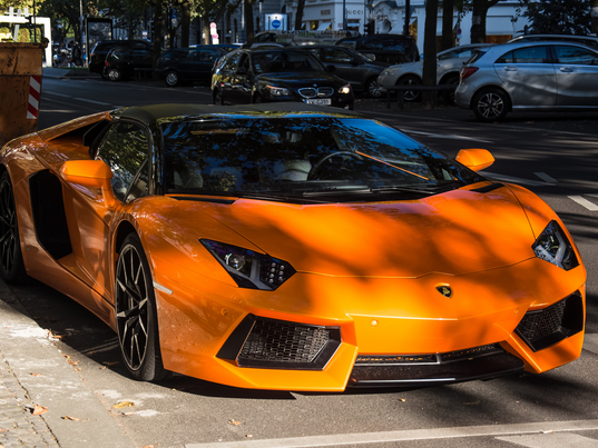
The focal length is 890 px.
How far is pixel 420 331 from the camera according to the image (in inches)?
130

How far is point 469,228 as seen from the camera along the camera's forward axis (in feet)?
12.4

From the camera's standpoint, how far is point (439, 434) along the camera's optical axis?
3.36 meters

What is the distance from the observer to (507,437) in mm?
3329

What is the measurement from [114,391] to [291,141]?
1.52 meters

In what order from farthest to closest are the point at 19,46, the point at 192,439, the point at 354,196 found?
the point at 19,46, the point at 354,196, the point at 192,439

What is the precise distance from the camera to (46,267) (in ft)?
16.4

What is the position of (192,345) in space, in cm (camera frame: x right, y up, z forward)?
(-42, -47, 347)

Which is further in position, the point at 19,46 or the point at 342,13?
the point at 342,13

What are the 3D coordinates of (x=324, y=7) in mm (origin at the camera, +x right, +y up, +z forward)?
(2153, 18254, 74838)

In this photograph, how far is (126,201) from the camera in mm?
4247

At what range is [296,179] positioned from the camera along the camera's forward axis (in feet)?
14.0

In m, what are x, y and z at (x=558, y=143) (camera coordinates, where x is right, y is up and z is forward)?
(4.13, 1.28, 14.22)

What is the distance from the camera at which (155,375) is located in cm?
376

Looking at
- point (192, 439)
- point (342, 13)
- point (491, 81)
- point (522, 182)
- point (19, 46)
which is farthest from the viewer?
point (342, 13)

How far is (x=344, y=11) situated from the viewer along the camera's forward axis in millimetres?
65731

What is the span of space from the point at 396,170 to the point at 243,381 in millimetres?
1608

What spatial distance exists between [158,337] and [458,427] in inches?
49.1

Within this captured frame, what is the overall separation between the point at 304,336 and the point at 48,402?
41.1 inches

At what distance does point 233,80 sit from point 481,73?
5.27 metres

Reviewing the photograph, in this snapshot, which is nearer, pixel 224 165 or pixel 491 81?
pixel 224 165

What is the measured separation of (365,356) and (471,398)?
68cm

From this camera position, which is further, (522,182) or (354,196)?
(522,182)
